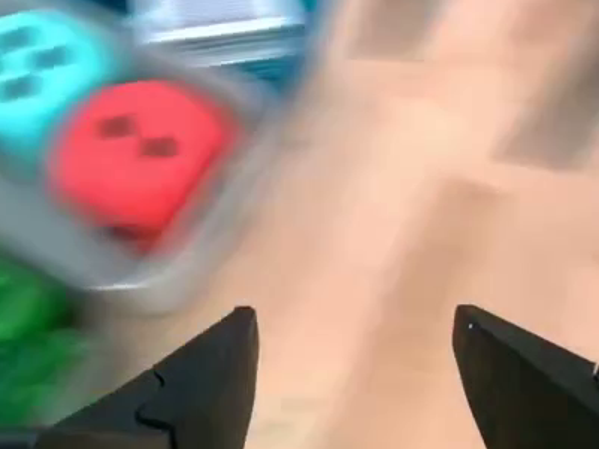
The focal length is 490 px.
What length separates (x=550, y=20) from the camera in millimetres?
425

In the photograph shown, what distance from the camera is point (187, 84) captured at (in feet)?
0.927

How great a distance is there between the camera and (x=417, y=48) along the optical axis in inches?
15.86

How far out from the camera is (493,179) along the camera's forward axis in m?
0.351

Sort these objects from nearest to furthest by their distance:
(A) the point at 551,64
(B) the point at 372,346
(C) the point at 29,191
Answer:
(B) the point at 372,346 → (C) the point at 29,191 → (A) the point at 551,64

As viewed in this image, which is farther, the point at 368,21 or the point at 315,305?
the point at 368,21

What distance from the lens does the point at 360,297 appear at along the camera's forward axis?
30.9 centimetres

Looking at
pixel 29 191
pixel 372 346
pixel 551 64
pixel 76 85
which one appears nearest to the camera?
pixel 76 85

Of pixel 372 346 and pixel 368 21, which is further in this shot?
pixel 368 21

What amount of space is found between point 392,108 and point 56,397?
0.294 metres

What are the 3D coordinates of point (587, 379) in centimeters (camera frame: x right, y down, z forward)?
(4.1, 2.2, 6.8)

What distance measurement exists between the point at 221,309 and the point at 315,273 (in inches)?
2.52

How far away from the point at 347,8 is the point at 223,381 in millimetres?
405

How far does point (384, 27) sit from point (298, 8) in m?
0.101

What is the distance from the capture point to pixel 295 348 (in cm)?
29.3

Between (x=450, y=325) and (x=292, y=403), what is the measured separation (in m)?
0.110

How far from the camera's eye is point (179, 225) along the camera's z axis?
0.825ft

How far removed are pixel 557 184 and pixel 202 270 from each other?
0.263 metres

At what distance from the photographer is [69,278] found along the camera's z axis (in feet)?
0.745

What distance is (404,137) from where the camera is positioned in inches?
14.31

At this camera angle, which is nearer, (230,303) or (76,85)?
(76,85)

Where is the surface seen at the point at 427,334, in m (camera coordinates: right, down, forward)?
(0.081, 0.069, 0.300)

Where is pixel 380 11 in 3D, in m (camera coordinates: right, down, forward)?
(0.070, -0.184, 0.420)
